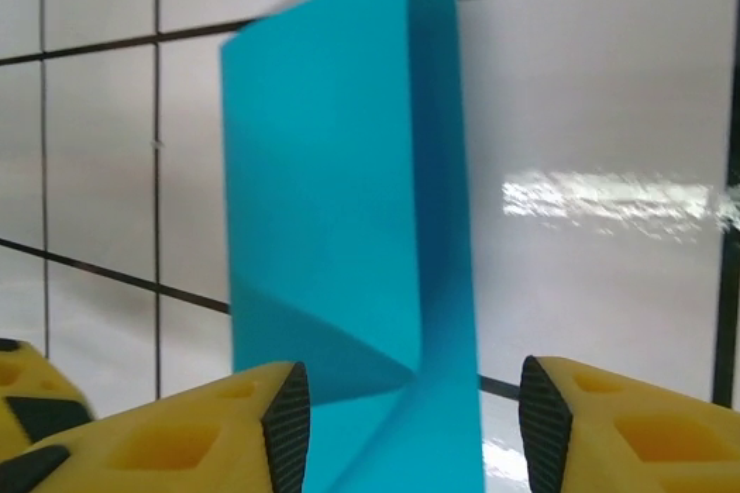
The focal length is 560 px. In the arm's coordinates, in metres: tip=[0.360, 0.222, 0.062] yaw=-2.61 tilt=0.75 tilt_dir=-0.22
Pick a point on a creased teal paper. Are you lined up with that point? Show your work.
Creased teal paper: at (344, 148)
Going straight down, the gripper lands at: (533, 326)
Offset right in the picture ≈ -0.045 m
Offset up in the picture ≈ 0.045 m
Picture right, in the arm's axes = (cos(yaw), sin(yaw)) = (cos(-2.61), sin(-2.61)) = (-0.862, -0.507)
Picture up, in the arm's axes = (-sin(yaw), cos(yaw)) = (0.507, -0.862)
Move = offset right * picture right + offset up * picture up = -0.045 * (-0.862, -0.507) + 0.045 * (0.507, -0.862) = (0.062, -0.016) m
Goal = tip + move = (0.360, 0.222) + (0.062, -0.016) = (0.422, 0.206) m
Length of the move = sqrt(0.062^2 + (-0.016)^2) = 0.064 m
Lined up (within 0.02 m)? 0.064 >= 0.02, so no
